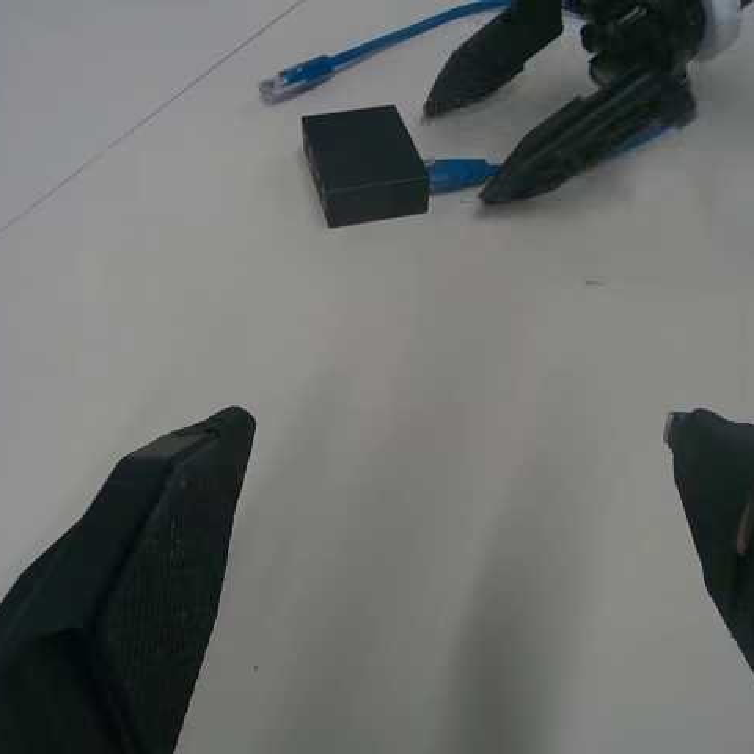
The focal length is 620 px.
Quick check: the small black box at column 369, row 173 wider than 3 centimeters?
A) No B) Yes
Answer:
B
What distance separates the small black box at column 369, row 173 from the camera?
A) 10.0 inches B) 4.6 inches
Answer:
A
